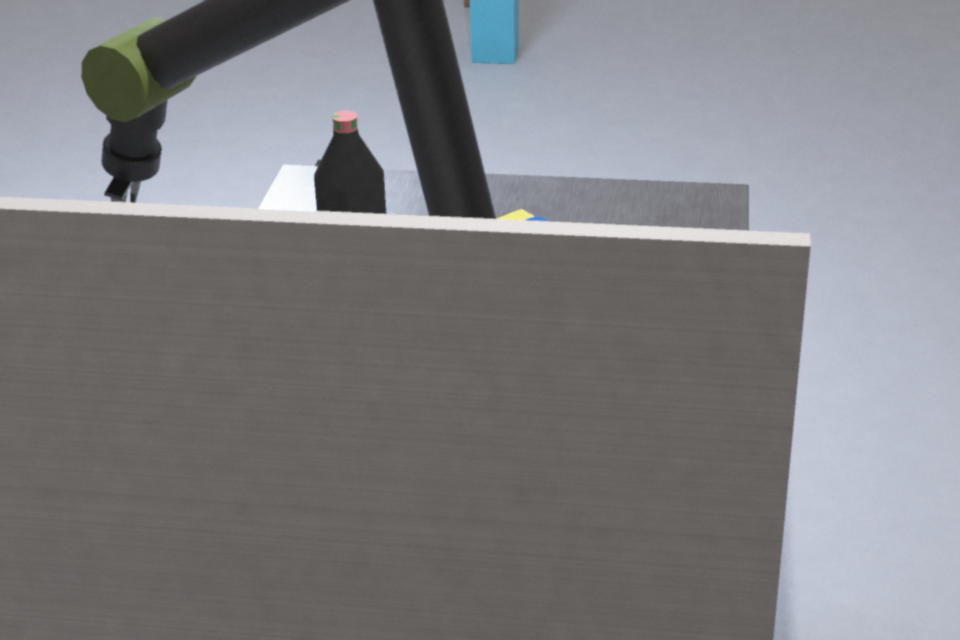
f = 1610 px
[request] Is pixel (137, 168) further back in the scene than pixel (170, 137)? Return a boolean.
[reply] false
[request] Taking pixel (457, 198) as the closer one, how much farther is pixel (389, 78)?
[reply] about 2.88 m
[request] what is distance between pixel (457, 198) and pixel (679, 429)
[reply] about 0.54 m
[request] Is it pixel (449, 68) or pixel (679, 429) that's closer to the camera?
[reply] pixel (679, 429)
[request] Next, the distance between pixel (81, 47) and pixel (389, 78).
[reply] about 0.99 m
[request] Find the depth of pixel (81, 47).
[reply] about 4.89 m
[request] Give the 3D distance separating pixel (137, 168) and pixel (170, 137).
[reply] about 2.40 m
